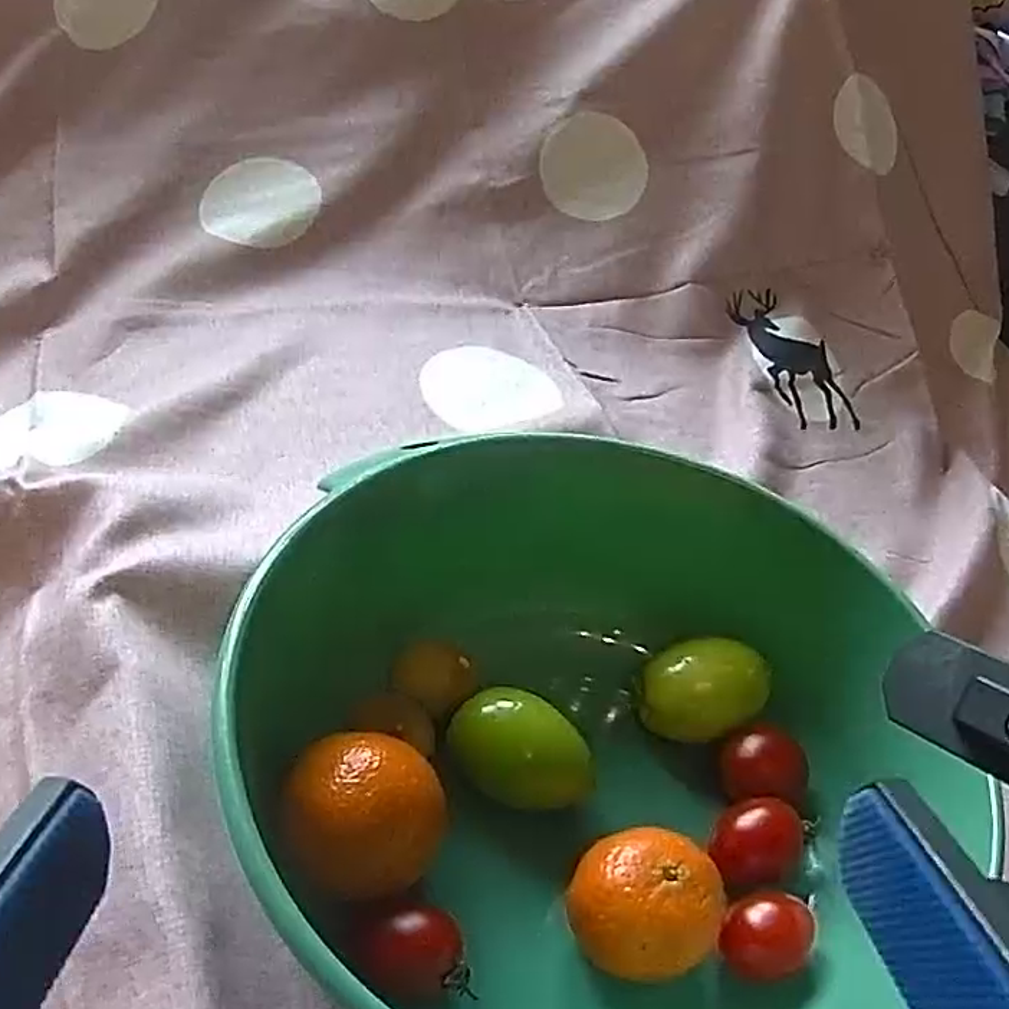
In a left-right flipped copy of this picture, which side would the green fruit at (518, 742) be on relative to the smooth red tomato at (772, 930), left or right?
right
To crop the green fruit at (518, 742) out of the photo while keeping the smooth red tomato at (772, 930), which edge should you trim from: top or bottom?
top
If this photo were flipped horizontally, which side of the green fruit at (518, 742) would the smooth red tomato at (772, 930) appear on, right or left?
left
